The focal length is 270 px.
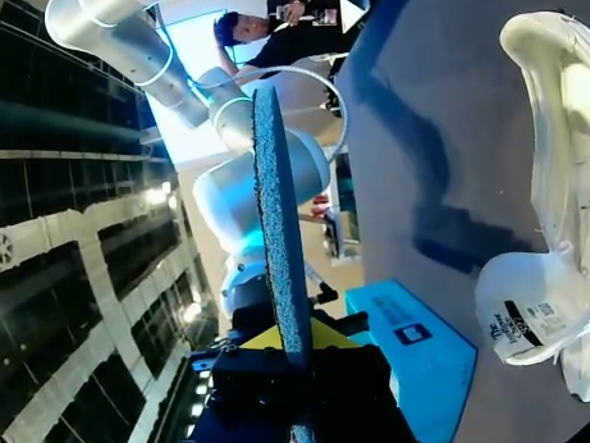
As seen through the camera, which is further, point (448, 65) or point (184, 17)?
point (184, 17)

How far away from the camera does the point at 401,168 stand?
1.750 feet

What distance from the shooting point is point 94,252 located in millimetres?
3860

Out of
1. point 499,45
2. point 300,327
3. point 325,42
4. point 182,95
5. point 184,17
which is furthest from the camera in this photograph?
point 184,17

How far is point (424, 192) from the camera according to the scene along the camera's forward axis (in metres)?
0.46

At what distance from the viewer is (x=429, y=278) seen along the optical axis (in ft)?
1.56

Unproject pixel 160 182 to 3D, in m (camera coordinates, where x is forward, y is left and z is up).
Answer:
(6.287, 3.444, 0.982)

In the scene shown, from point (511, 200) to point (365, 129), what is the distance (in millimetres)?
522

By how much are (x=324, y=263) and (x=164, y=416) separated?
511.2cm

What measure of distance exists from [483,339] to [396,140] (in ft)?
1.38

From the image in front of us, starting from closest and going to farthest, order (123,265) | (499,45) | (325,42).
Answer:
1. (499,45)
2. (325,42)
3. (123,265)

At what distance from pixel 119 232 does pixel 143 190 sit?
1356 mm

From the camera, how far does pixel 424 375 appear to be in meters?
0.31

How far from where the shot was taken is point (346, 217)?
1.82m

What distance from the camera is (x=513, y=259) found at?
11.0 cm

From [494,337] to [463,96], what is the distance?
316 mm

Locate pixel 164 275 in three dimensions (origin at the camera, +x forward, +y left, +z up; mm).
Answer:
(5924, 3155, -1321)

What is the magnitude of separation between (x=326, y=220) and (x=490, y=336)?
1.78 m

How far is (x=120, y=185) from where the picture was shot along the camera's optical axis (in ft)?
15.98

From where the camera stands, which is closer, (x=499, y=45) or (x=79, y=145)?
(x=499, y=45)

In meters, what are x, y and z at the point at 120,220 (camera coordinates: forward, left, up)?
(4.761, 3.590, -0.004)

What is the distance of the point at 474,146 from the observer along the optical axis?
288 millimetres

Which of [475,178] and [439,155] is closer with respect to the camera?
[475,178]
